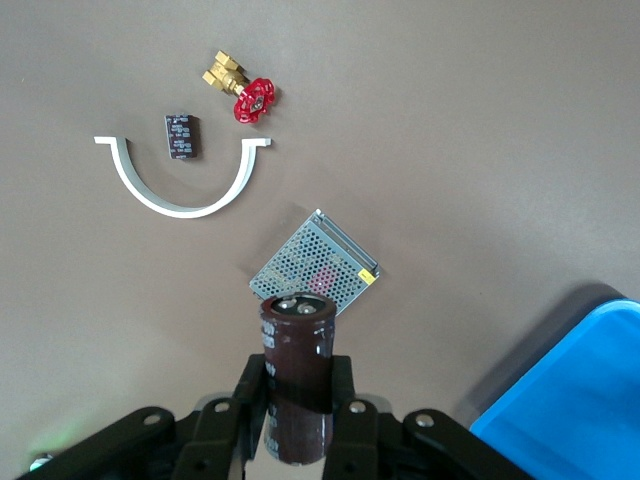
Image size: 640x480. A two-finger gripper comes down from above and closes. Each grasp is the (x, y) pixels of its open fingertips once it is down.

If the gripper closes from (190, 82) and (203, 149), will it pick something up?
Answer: No

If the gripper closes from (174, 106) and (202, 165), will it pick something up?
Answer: Yes

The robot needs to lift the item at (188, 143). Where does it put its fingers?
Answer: [[182, 100], [187, 170]]

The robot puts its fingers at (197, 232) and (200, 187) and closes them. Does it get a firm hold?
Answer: Yes

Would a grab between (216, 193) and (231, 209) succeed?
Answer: Yes

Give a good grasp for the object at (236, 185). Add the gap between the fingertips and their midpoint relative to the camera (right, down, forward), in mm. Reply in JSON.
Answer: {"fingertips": [[191, 198], [193, 222]], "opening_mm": 30, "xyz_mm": [-156, -40, 463]}

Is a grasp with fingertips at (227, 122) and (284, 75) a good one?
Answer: Yes

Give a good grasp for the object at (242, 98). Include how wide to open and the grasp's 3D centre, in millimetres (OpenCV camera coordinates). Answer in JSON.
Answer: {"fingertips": [[228, 127], [284, 71]], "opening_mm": 83, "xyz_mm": [-71, -151, 407]}

